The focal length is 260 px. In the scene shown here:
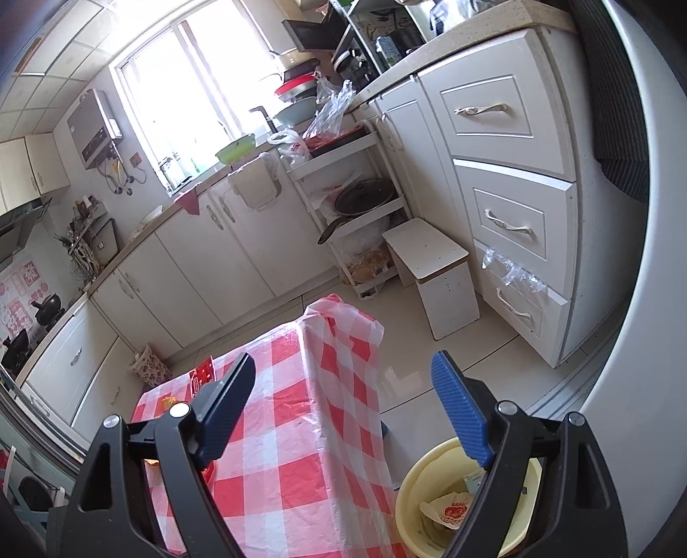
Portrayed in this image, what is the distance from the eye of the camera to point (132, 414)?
106.0cm

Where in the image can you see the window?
[189, 86]

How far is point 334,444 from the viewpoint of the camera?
26.7cm

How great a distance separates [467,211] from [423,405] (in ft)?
1.77

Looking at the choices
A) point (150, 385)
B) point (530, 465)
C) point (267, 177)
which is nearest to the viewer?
point (530, 465)

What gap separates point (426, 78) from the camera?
1.321ft

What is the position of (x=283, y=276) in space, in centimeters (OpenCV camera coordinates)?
(-30.2, -6.7, 133.1)

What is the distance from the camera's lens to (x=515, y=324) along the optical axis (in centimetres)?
59.8

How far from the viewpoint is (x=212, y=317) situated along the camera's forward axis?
1368 millimetres

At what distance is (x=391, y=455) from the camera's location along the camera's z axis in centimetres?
58.4

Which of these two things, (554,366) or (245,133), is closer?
(554,366)

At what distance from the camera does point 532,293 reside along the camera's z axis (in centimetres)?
45.6

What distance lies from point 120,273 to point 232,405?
5.273 ft

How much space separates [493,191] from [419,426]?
0.60 m

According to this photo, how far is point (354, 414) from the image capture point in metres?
0.42

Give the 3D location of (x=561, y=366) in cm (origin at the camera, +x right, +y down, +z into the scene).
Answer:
(60.8, 21.5, 51.9)

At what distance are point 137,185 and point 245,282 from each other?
1187 mm

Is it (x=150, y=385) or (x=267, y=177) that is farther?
(x=150, y=385)
